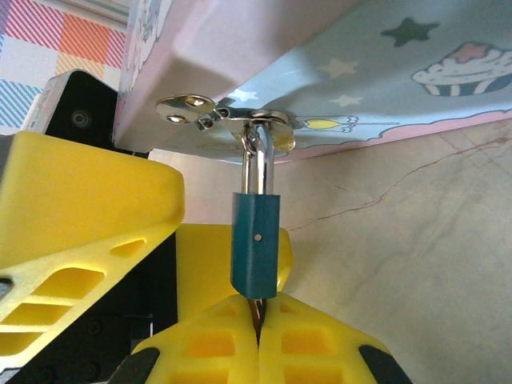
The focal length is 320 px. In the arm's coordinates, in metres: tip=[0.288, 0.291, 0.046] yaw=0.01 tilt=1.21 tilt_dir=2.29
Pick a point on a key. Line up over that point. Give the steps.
Key: at (256, 310)
Where the gripper would land: (257, 311)
Offset right in the image ≈ 0.014 m
Offset up in the image ≈ 0.001 m
Image right, in the arm's axes = (cos(yaw), sin(yaw)) = (cos(0.01), sin(0.01)) = (1.000, 0.010)
Image up, in the arm's axes = (-sin(yaw), cos(yaw)) = (-0.010, 1.000)
Move = offset right × image right + offset up × image up = 0.014 × (1.000, 0.010) + 0.001 × (-0.010, 1.000) = (0.014, 0.001) m
Target = tip + move = (0.288, 0.291) + (0.014, 0.001) = (0.302, 0.292) m
Distance to move = √(0.014² + 0.001²) = 0.014 m
Lined up already (within 0.02 m)? 0.014 < 0.02, so yes
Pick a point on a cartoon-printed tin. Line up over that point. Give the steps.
Cartoon-printed tin: at (384, 72)
Where the gripper would land: (257, 311)
Offset right in the image ≈ 0.057 m
Offset up in the image ≈ 0.042 m
Image right, in the arm's axes = (cos(yaw), sin(yaw)) = (cos(0.01), sin(0.01)) = (1.000, 0.010)
Image up, in the arm's axes = (-sin(yaw), cos(yaw)) = (-0.010, 1.000)
Move = offset right × image right + offset up × image up = 0.057 × (1.000, 0.010) + 0.042 × (-0.010, 1.000) = (0.057, 0.043) m
Target = tip + move = (0.288, 0.291) + (0.057, 0.043) = (0.345, 0.334) m
Distance to move = √(0.057² + 0.043²) = 0.071 m
Lined up already (within 0.02 m)? 0.071 ≥ 0.02, so no
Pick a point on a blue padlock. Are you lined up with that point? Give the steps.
Blue padlock: at (256, 244)
Where the gripper would land: (257, 311)
Offset right in the image ≈ 0.020 m
Offset up in the image ≈ 0.016 m
Image right, in the arm's axes = (cos(yaw), sin(yaw)) = (cos(0.01), sin(0.01)) = (1.000, 0.010)
Image up, in the arm's axes = (-sin(yaw), cos(yaw)) = (-0.010, 1.000)
Move = offset right × image right + offset up × image up = 0.020 × (1.000, 0.010) + 0.016 × (-0.010, 1.000) = (0.020, 0.016) m
Target = tip + move = (0.288, 0.291) + (0.020, 0.016) = (0.308, 0.307) m
Distance to move = √(0.020² + 0.016²) = 0.026 m
Lined up (within 0.02 m)? 0.026 ≥ 0.02, so no
